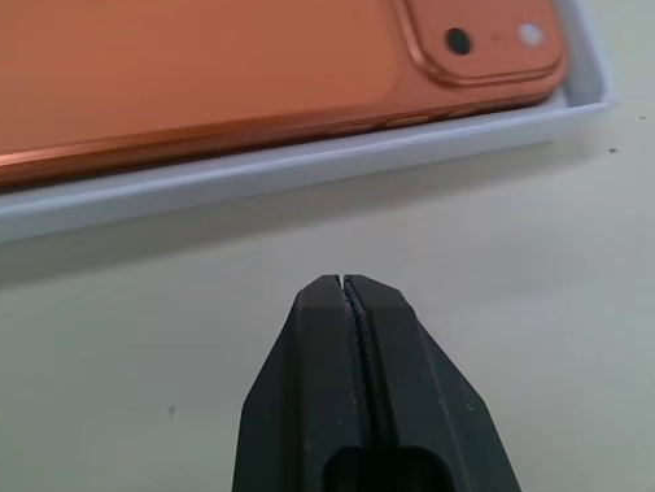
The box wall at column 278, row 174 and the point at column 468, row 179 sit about six centimetres from each other.
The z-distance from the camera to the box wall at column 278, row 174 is twelve centimetres.
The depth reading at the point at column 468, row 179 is fifteen centimetres.
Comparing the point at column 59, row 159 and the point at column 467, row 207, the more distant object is the point at column 467, row 207.
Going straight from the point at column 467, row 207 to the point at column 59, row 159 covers eleven centimetres.
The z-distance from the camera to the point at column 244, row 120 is eleven centimetres.
